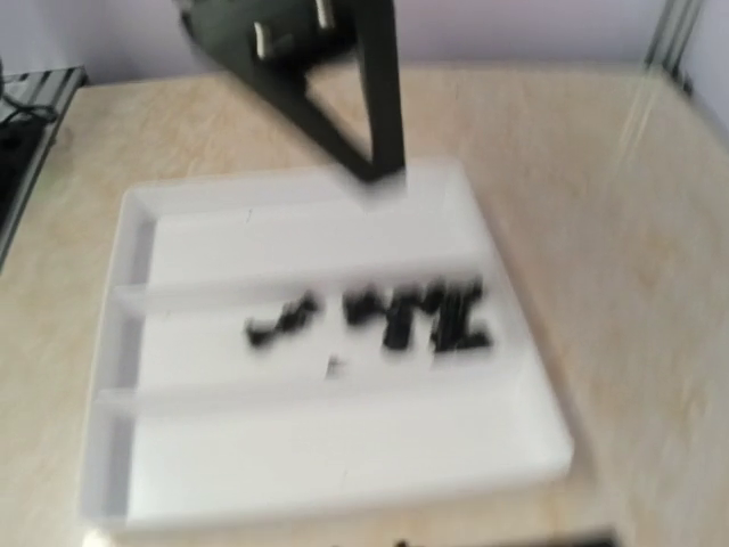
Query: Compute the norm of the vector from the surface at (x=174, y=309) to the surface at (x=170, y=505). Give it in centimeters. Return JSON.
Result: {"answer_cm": 13.6}
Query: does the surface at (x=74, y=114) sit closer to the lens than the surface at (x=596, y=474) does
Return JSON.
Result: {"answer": false}
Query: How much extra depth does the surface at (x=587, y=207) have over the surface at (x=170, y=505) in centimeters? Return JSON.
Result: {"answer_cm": 17.7}
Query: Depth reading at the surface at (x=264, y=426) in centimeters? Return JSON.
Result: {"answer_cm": 34.2}
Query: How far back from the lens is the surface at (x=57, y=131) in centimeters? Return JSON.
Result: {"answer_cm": 55.0}
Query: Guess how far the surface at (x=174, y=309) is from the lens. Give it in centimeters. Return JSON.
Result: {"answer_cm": 38.9}
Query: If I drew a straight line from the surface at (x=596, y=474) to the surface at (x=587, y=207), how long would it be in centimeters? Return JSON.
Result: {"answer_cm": 24.5}
